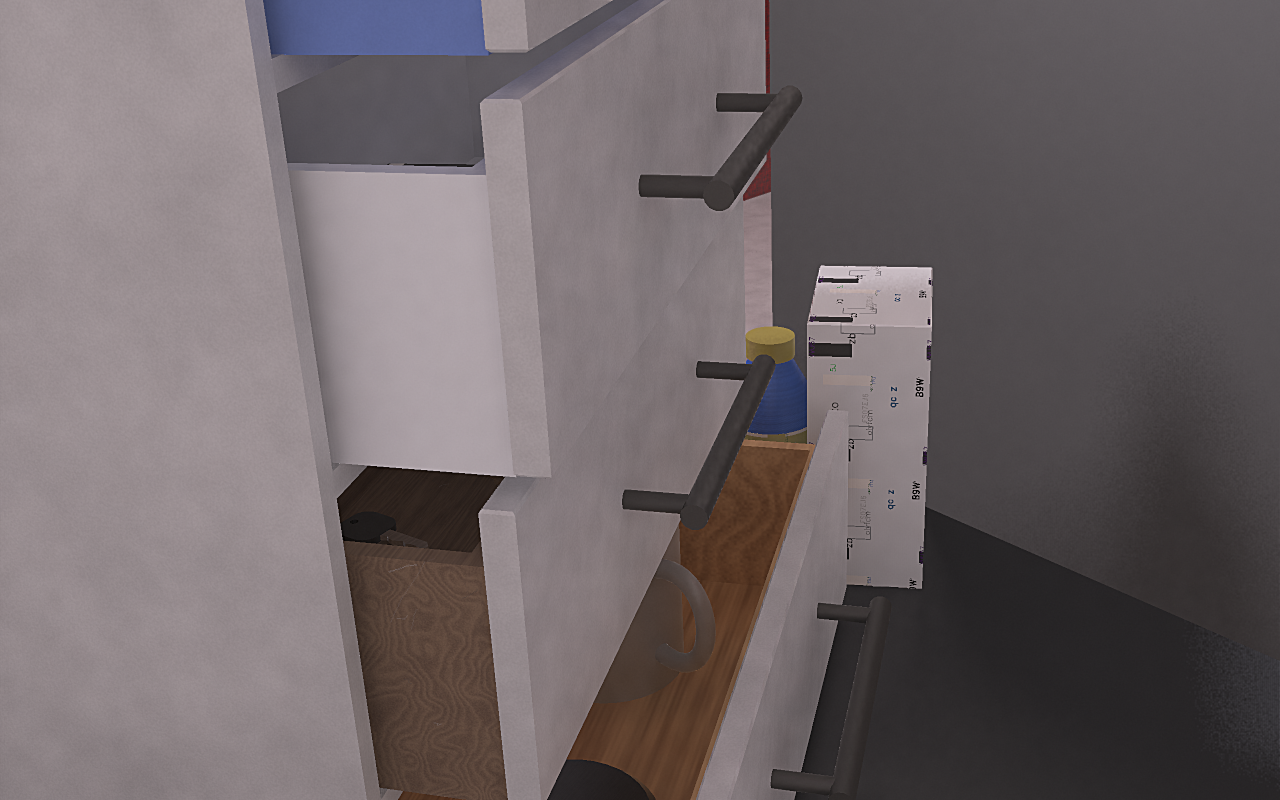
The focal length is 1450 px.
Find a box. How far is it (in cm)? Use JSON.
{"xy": [883, 406], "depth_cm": 82.0}
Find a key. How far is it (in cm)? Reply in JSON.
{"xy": [376, 530], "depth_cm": 66.4}
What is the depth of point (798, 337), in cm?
139.4
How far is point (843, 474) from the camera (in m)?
0.797
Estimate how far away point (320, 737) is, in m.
0.482
